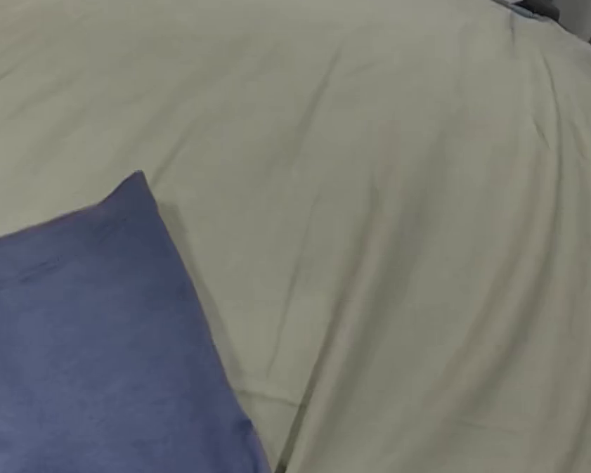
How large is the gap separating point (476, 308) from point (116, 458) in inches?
5.55

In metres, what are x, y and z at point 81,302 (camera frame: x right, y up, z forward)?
(-0.070, -0.019, 0.118)

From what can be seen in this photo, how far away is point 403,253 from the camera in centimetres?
16.3

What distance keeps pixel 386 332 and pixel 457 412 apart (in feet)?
0.124

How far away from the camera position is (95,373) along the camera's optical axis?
4.12 inches

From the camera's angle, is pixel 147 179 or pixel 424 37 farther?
pixel 424 37

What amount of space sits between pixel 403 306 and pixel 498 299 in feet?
0.151

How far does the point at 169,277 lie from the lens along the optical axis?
0.128 metres

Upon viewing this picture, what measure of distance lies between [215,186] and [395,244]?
0.081 metres

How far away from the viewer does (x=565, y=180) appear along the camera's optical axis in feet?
0.746

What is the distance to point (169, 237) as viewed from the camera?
139 millimetres

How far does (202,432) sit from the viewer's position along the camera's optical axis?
100 mm

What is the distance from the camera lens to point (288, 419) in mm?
113

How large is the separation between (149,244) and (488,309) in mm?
133

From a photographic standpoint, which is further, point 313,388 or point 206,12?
point 206,12

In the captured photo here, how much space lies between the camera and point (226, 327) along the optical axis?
0.430 feet

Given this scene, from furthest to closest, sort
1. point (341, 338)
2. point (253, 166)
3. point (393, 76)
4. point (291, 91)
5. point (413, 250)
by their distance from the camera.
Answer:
point (393, 76) > point (291, 91) > point (253, 166) > point (413, 250) > point (341, 338)

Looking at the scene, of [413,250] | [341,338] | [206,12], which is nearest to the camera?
[341,338]

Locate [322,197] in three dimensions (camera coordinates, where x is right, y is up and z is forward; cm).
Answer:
(1.2, 1.8, 17.9)

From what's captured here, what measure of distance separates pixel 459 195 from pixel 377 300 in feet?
0.277

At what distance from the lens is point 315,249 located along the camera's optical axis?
0.520 ft

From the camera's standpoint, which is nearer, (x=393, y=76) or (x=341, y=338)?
(x=341, y=338)

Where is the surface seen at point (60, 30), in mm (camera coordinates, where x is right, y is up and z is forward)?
(-211, 213, 316)
